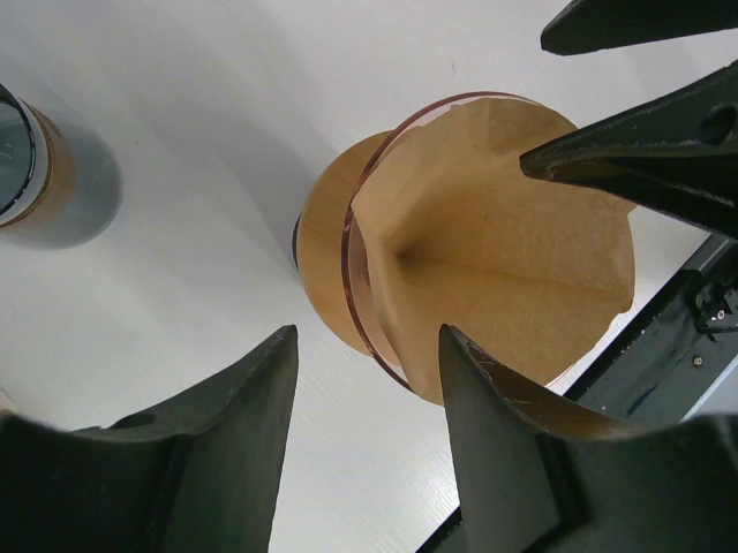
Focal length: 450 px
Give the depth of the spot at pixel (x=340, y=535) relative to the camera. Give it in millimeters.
384 mm
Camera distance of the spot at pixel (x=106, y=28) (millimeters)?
301 mm
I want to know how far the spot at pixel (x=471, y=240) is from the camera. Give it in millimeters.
213 mm
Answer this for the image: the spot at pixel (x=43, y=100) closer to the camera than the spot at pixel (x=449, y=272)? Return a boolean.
False
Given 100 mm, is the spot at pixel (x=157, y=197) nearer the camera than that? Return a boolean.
False
